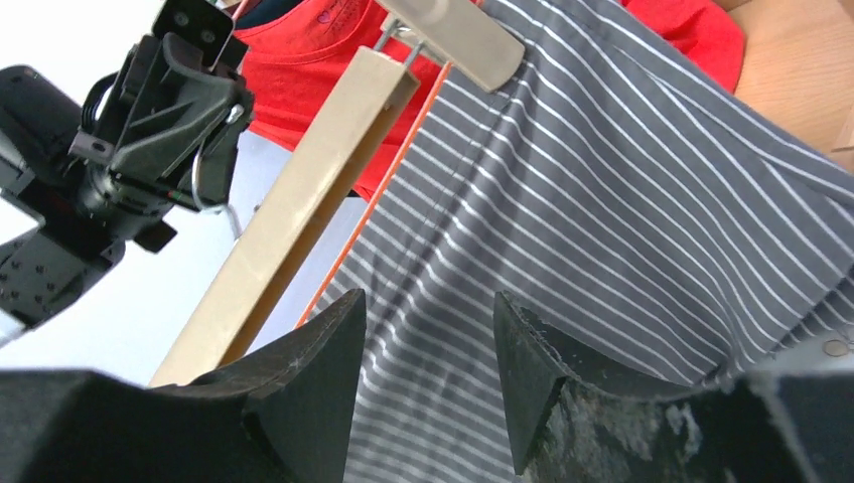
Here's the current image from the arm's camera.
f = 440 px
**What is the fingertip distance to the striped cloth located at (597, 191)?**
76 millimetres

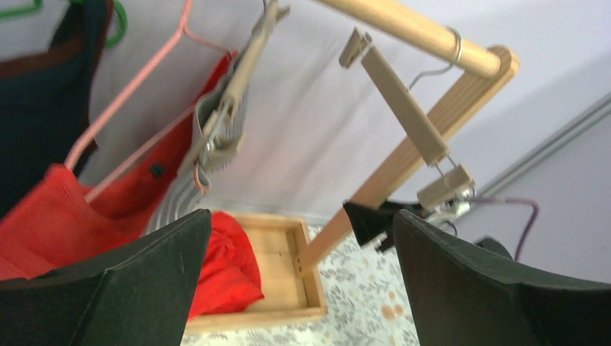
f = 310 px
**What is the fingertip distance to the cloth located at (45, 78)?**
338 millimetres

